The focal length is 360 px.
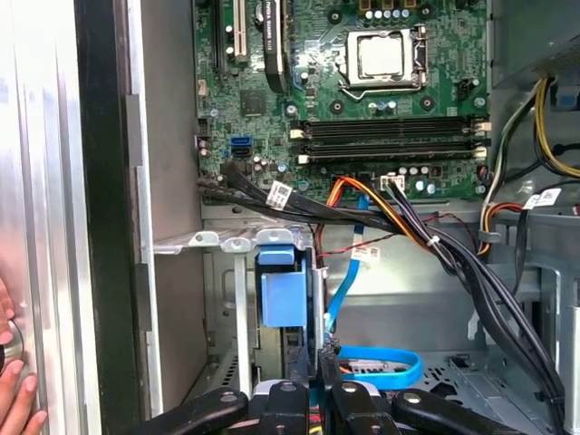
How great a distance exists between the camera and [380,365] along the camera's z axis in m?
0.310

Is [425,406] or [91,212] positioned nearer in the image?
[425,406]

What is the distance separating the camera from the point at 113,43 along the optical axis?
15.2 cm

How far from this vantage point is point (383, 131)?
294 millimetres

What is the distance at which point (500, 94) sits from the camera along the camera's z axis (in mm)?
304

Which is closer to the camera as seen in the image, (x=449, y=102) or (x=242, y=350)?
(x=242, y=350)

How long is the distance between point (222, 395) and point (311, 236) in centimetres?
14.3

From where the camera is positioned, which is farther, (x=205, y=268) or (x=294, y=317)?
(x=205, y=268)

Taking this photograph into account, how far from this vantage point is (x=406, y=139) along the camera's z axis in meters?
0.298

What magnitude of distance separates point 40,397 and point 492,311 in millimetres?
415

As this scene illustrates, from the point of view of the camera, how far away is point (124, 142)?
0.156 m

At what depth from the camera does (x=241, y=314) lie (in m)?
0.176

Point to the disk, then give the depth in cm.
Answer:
[280,297], 17.2 cm

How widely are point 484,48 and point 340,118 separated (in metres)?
0.132

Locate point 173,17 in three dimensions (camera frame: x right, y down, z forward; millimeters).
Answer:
(-86, -153, 265)

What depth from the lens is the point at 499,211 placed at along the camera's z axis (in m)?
0.276

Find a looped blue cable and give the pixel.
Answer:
[408, 373]

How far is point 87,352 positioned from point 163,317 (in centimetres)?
18.2

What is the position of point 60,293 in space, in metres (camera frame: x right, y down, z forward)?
(-0.223, 0.069, 0.348)
